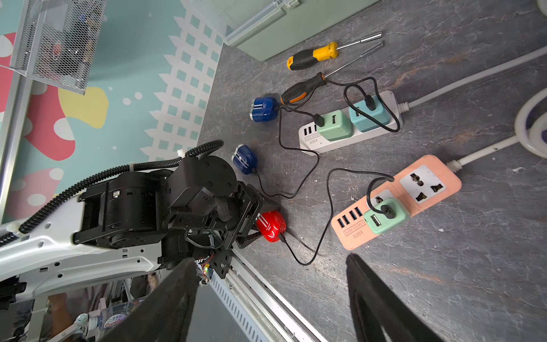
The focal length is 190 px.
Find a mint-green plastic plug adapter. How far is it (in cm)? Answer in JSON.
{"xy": [337, 130], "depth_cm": 27.6}
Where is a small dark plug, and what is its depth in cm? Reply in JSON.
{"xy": [318, 119], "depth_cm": 27.6}
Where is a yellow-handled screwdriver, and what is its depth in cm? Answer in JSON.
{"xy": [304, 58], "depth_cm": 39.1}
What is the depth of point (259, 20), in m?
0.36
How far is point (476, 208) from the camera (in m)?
0.22
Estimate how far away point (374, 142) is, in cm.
30.5
